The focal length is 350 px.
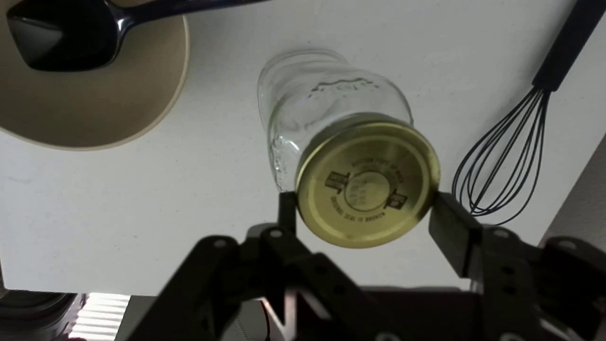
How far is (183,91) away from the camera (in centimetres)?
29.1

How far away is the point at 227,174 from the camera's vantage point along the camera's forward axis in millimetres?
330

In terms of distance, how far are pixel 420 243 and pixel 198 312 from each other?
0.363 metres

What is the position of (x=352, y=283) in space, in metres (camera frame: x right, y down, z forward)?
(0.013, 0.029, 0.090)

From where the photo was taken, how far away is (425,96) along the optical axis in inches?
12.78

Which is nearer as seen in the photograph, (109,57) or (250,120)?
(109,57)

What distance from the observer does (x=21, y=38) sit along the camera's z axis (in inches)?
9.22

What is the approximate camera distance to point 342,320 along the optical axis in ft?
0.244

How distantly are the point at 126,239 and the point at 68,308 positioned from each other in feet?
1.519

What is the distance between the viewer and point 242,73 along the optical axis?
29.1 cm

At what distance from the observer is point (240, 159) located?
0.325 m

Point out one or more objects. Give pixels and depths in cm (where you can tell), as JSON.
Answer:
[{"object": "clear glass jar", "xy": [341, 97]}, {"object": "gold-yellow round lid", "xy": [369, 186], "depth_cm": 16.0}]

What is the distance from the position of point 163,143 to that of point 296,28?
152mm

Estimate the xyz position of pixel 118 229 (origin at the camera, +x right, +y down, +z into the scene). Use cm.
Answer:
(-18.2, 5.6, 33.9)

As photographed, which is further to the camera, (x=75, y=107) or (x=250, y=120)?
(x=250, y=120)

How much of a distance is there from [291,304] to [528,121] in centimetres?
34.6

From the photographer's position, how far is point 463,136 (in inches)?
13.74
